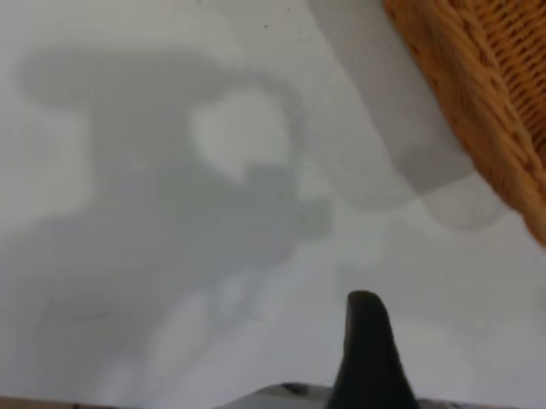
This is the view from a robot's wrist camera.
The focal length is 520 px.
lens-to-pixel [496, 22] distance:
278 mm
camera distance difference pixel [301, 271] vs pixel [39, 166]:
40 mm
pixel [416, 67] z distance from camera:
278 mm
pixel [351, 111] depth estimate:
269 mm
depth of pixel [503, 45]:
281 mm
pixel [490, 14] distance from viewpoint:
276 mm
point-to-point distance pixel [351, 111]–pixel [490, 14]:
90 mm
